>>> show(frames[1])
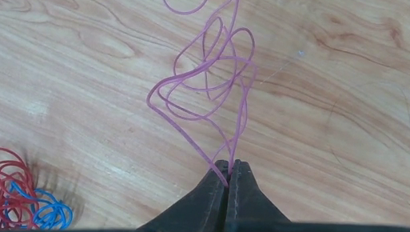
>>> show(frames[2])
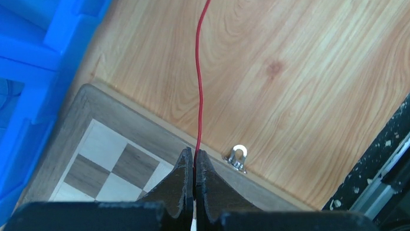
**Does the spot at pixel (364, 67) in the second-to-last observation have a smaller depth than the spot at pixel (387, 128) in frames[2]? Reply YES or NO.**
YES

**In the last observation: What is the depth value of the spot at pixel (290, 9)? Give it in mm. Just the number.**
216

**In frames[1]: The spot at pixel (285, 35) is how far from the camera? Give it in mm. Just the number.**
217

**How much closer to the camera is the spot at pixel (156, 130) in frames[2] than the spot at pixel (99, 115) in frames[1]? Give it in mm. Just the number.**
55

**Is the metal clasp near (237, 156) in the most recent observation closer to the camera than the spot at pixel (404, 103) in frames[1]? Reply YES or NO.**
NO

